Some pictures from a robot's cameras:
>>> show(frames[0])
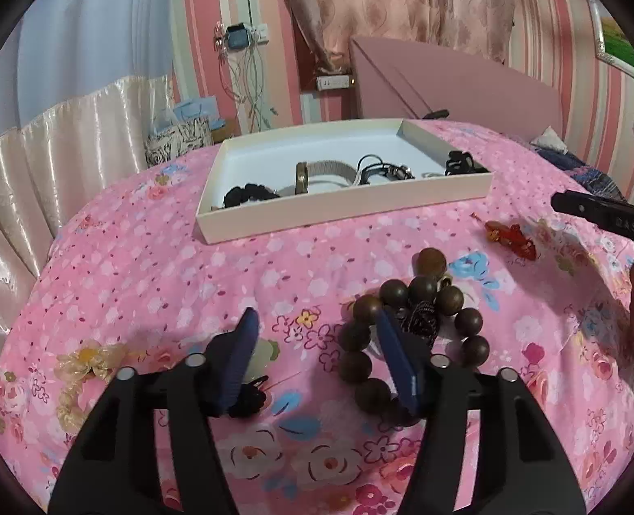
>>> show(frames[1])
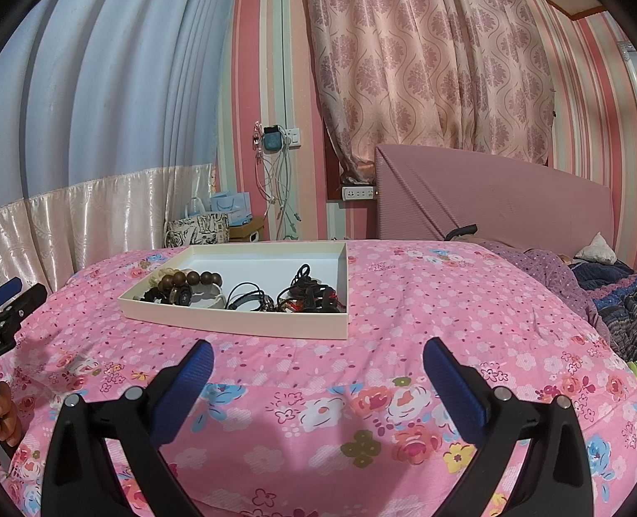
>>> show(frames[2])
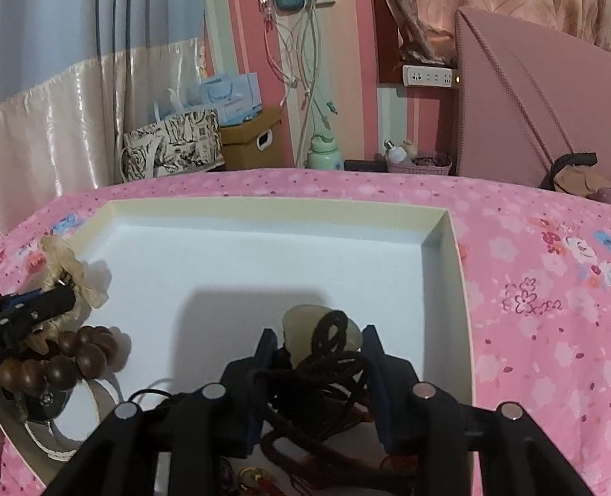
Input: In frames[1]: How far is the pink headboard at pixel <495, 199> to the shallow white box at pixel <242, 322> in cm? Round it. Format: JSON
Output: {"answer_cm": 125}
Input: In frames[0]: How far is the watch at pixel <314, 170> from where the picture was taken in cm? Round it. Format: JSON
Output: {"answer_cm": 26}
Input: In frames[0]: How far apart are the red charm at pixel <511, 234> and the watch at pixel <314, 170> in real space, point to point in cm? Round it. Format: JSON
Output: {"answer_cm": 22}
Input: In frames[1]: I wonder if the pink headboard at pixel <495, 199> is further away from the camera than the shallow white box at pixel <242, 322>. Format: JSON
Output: {"answer": true}
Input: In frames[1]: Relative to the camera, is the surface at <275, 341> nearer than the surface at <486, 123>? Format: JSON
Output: {"answer": true}
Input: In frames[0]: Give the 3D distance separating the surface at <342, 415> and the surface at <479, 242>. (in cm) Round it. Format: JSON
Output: {"answer_cm": 19}
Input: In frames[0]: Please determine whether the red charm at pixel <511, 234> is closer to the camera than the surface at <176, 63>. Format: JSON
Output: {"answer": true}
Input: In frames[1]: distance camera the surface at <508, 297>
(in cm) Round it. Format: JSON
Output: {"answer_cm": 30}
